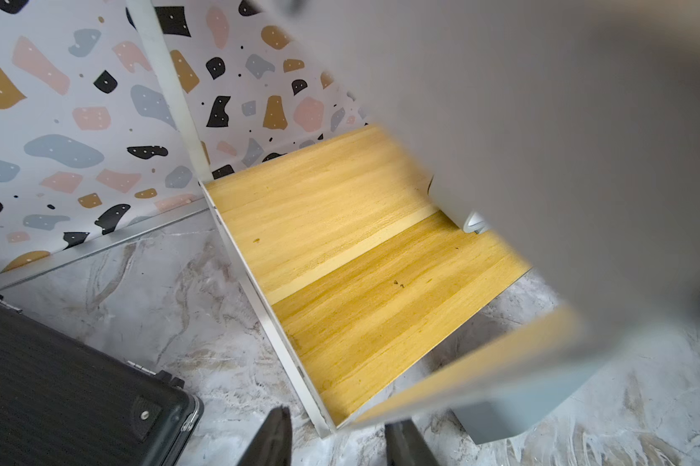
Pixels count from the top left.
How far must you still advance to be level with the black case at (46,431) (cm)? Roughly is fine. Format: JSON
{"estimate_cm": 8}
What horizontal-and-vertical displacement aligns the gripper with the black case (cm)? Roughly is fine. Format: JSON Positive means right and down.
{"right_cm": -23, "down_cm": 12}
